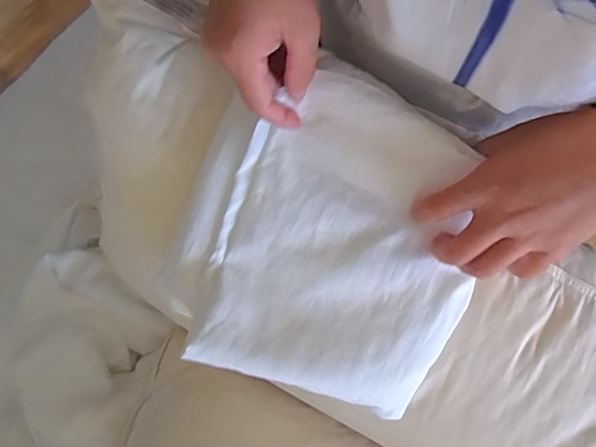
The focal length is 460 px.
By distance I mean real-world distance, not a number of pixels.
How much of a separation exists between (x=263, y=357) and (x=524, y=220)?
196 millimetres

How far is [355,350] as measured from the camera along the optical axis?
13.37 inches

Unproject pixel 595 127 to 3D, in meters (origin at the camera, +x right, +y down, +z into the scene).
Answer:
(0.162, -0.052, 0.248)

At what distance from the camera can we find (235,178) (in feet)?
1.12

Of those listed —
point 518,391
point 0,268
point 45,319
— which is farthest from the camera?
point 0,268

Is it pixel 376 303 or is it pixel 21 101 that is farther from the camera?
pixel 21 101

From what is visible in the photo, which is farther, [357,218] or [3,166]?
[3,166]

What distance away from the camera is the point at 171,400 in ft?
1.55

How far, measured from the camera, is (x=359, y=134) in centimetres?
32.5

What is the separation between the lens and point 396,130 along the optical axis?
0.31 meters

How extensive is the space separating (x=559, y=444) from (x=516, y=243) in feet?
0.67

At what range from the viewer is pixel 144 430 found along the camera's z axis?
46.4cm

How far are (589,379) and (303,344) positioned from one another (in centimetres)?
22.9

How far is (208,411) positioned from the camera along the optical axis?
18.54 inches

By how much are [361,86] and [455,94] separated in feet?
0.21

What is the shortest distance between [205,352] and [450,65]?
9.44 inches

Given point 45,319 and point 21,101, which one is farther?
point 21,101

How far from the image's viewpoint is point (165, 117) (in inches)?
14.35

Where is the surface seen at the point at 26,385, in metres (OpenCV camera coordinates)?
(-0.317, 0.189, 0.540)

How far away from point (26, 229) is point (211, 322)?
1.729ft

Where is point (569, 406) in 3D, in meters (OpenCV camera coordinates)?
(0.216, 0.146, 0.363)

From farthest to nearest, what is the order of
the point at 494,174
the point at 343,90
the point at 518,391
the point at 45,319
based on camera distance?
the point at 45,319 → the point at 518,391 → the point at 343,90 → the point at 494,174

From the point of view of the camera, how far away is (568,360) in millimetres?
361
